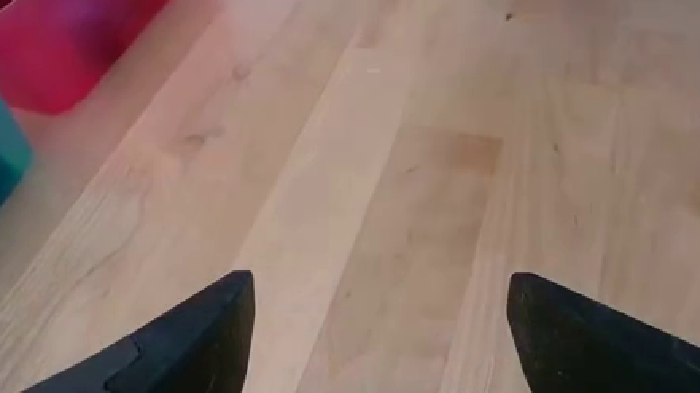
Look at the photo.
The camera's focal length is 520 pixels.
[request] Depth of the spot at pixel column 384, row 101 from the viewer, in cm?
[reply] Depth: 26.2 cm.
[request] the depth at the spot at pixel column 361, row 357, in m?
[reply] Looks like 0.185 m.
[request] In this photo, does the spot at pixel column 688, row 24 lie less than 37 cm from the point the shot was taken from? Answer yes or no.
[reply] yes
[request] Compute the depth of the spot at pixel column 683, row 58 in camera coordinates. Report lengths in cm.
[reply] Roughly 25.4 cm from the viewpoint.
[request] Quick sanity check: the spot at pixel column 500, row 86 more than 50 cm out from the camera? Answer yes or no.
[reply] no
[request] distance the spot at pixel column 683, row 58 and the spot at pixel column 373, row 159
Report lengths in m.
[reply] I get 0.159 m.
